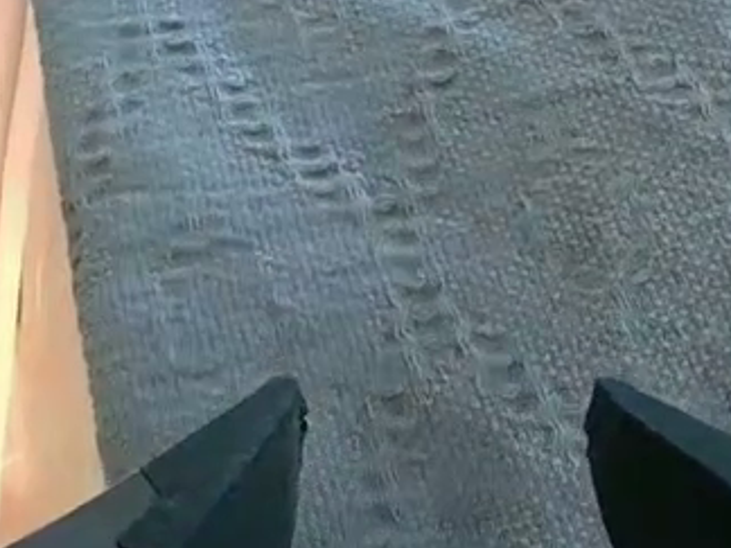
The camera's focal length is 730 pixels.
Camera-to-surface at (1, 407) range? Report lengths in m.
~0.145 metres
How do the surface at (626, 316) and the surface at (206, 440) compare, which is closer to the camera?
the surface at (206, 440)
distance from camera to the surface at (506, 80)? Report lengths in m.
~0.154 metres
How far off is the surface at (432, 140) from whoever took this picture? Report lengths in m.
~0.151 metres
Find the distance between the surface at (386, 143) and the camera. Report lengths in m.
~0.152 metres
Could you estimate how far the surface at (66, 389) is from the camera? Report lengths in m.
~0.144 metres
